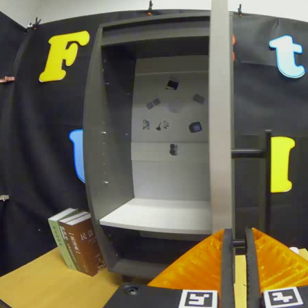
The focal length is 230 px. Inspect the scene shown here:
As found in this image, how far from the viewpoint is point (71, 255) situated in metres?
0.675

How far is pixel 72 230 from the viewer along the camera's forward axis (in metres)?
0.647

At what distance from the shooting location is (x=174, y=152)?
31.00 inches

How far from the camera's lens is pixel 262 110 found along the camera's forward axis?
93.3 centimetres

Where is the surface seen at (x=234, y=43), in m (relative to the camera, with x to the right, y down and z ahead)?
(0.357, -0.627, 0.945)

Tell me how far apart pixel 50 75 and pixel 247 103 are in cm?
98.9

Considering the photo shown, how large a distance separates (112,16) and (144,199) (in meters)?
0.968

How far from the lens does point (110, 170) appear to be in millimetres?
663

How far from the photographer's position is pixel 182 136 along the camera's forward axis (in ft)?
2.556

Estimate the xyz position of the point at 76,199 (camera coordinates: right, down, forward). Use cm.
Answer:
(-38.0, 24.2, 102.1)

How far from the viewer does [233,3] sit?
3.058 ft

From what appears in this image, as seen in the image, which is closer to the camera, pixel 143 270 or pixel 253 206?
pixel 143 270

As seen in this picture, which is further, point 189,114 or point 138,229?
point 189,114

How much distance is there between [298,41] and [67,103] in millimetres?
1207

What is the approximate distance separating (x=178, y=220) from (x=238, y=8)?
47.23 inches

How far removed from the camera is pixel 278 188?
0.941 metres

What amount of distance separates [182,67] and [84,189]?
719 mm

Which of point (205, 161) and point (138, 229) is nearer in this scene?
point (138, 229)

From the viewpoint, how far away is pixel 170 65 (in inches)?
30.66

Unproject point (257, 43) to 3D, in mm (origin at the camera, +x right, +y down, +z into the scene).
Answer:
(476, -636, 916)

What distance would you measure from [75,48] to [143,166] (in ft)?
2.427
